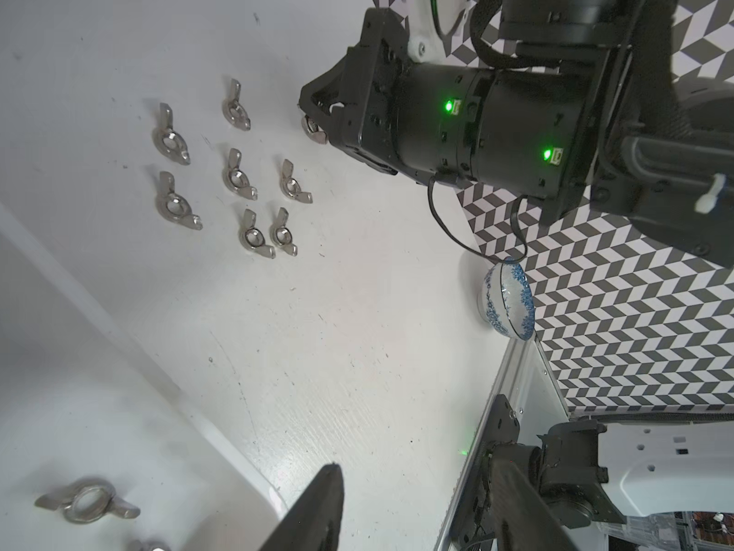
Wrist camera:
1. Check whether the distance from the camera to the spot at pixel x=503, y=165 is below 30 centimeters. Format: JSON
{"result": true}
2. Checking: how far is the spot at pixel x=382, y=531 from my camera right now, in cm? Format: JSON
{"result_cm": 24.7}
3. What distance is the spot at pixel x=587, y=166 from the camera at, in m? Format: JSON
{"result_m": 0.145}
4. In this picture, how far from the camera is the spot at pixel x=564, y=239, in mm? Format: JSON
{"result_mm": 452}
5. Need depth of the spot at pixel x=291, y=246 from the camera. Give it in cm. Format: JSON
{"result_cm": 23.7}
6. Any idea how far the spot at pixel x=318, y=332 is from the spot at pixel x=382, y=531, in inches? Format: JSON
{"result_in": 6.4}
